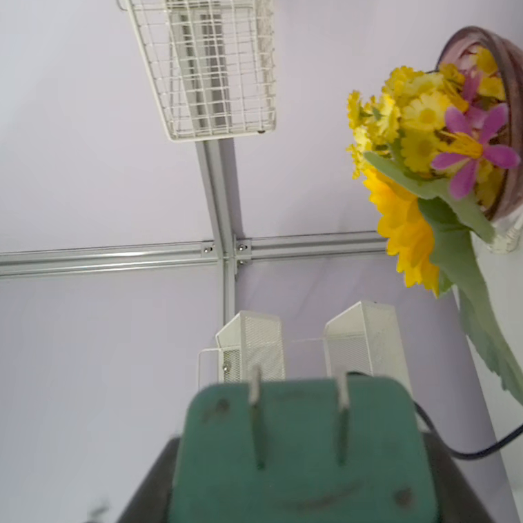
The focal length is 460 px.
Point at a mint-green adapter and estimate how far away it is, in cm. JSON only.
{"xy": [305, 496], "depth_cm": 6.8}
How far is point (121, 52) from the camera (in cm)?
50.2
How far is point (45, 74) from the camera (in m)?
0.515
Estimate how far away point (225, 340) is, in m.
0.698
